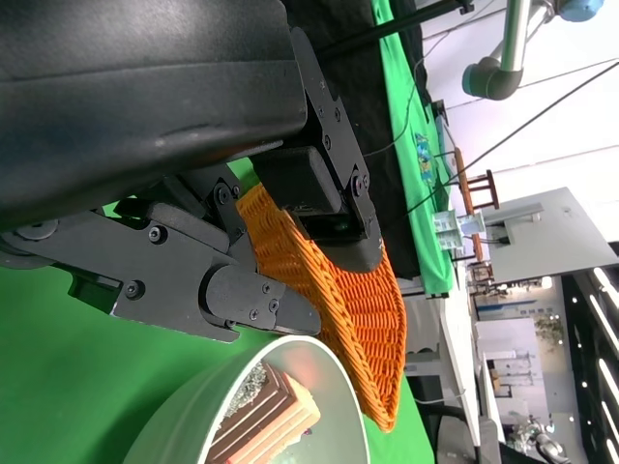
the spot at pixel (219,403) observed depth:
6.3 inches
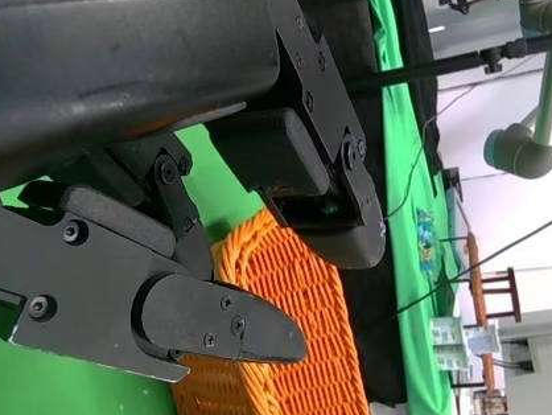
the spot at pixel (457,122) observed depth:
68.0 inches
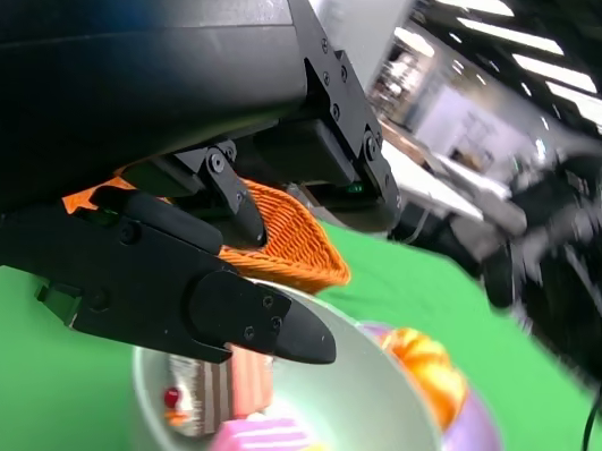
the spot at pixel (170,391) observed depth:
10.6 inches
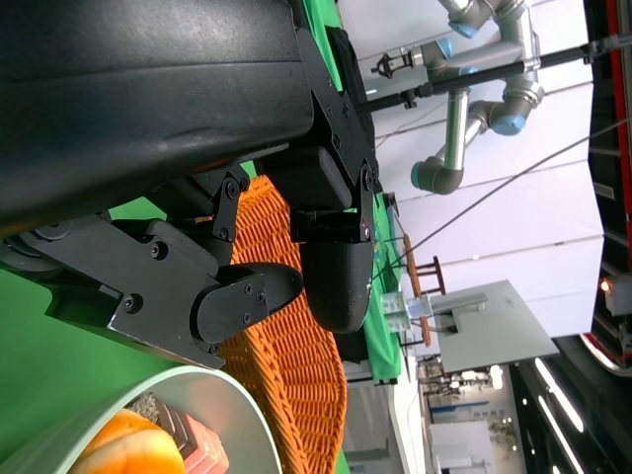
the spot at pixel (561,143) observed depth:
66.0 inches
